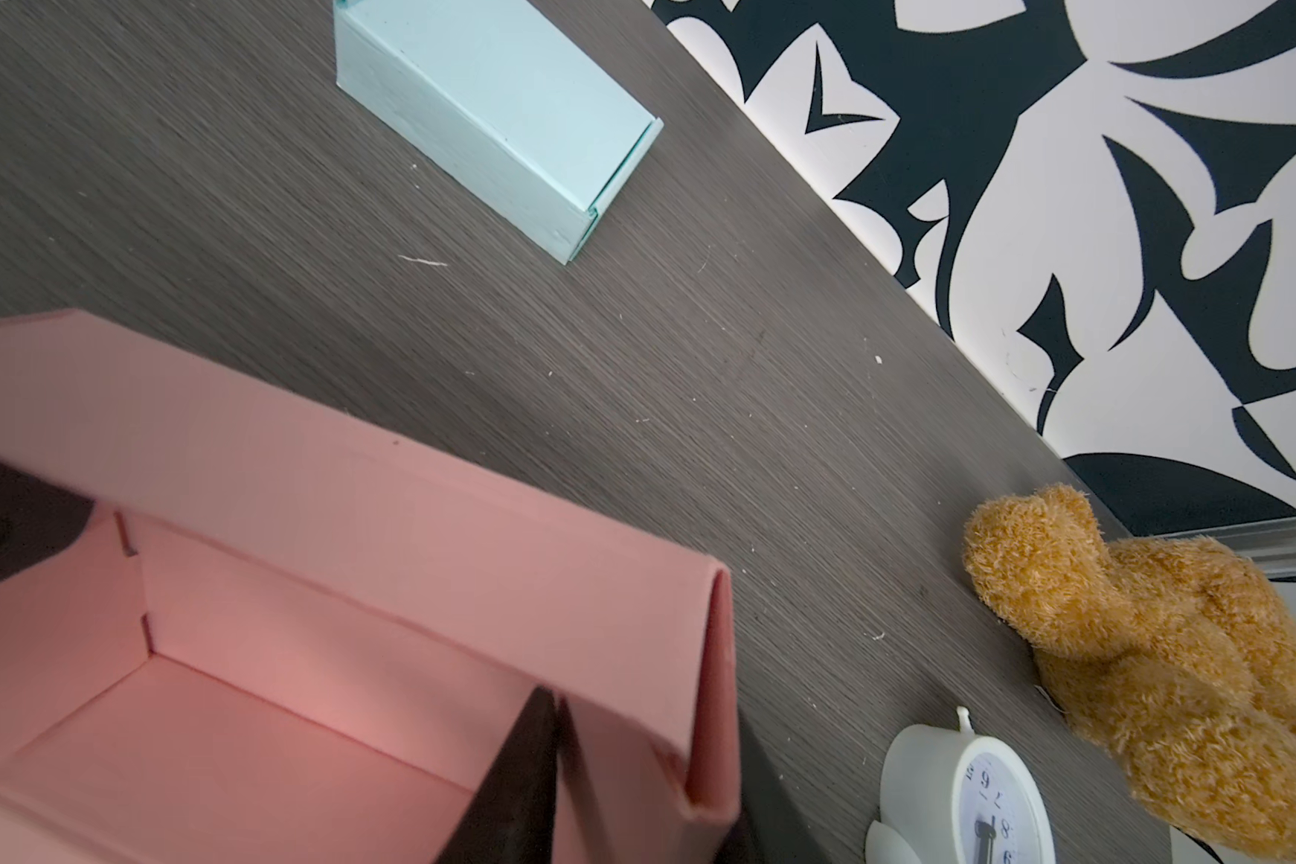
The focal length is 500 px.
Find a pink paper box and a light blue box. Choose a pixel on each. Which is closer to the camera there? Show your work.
Pink paper box: pixel (245, 682), depth ≈ 14.6 cm
Light blue box: pixel (454, 59), depth ≈ 25.7 cm
Depths: 14.6 < 25.7
Answer: pink paper box
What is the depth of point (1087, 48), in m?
0.360
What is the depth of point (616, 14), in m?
0.408
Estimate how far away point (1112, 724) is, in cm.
27.6
